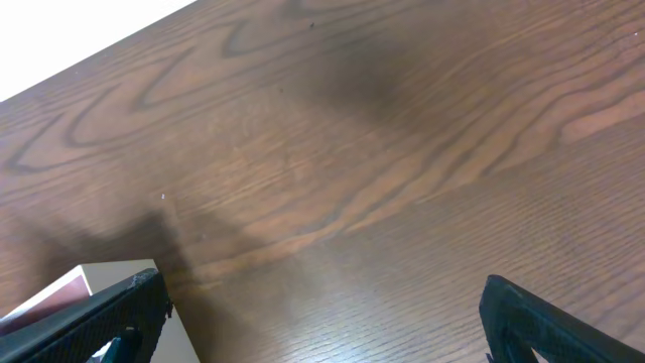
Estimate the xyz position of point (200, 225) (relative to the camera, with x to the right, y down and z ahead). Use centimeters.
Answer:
(-13.3, 5.0, 36.4)

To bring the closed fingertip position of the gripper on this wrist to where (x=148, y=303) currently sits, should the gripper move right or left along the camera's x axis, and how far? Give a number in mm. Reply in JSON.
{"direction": "left", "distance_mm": 46}

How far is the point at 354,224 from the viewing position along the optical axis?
33.0cm

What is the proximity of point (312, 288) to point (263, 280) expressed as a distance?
5.3 centimetres

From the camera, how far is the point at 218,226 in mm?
359

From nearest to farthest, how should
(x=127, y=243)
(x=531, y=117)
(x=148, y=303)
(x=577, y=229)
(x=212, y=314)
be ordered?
(x=148, y=303), (x=577, y=229), (x=531, y=117), (x=212, y=314), (x=127, y=243)

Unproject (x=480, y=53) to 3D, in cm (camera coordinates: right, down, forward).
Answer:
(16.7, -13.1, 33.7)

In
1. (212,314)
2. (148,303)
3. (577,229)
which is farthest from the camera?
(212,314)

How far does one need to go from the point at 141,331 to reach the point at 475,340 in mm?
296

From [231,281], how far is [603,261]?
1.142ft

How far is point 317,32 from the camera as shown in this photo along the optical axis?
379 mm

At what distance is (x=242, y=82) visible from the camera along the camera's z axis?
38.7cm

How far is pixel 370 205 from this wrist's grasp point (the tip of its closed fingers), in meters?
0.24

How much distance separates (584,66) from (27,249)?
0.66 metres

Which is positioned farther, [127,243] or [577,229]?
[127,243]

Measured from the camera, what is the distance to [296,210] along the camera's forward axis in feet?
1.13

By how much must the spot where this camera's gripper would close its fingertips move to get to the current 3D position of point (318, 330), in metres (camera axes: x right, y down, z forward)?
(0.000, 0.112, 0.224)

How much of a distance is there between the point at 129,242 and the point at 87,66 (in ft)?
0.83

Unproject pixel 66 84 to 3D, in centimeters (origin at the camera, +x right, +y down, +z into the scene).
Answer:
(-34.5, -13.0, 44.0)

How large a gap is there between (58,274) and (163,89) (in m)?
0.26

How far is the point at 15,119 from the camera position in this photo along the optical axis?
0.45 m

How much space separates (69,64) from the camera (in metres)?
0.44

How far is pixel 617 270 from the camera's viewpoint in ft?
0.92

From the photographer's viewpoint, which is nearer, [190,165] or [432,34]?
[432,34]

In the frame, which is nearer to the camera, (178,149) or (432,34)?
(432,34)

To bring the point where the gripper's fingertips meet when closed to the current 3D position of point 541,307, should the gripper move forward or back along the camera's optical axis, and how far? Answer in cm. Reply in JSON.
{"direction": "back", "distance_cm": 2.2}

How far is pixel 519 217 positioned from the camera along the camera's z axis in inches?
11.87
